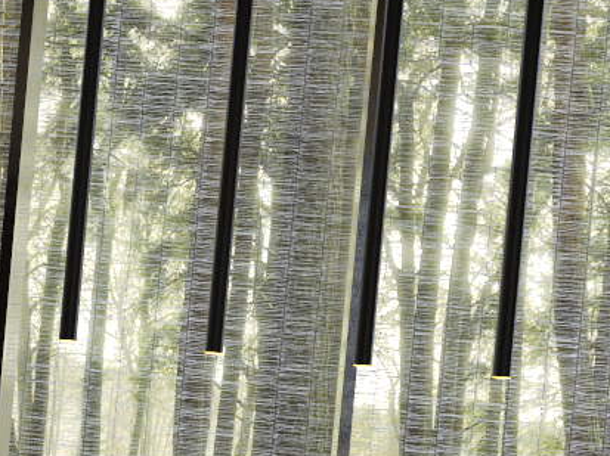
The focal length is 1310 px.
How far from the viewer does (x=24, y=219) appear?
5610 mm

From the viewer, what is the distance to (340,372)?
5.57m

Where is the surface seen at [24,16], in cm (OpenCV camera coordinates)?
(-120, -90, 568)

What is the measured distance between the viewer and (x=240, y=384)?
18.2 feet

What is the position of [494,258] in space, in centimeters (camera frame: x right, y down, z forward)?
(260, 46, 1880)

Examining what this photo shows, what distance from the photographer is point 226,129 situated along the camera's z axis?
175 inches

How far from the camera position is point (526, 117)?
448 centimetres

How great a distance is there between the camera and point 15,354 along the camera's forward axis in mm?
5753

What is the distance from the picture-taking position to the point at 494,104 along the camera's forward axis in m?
5.77

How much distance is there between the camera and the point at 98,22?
4473mm

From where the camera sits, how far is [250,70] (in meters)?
19.0

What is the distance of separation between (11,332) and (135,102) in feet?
44.6

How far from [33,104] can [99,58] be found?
144 centimetres

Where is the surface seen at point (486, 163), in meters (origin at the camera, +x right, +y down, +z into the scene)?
(0.75, -0.26, 5.73)

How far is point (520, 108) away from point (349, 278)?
149 cm
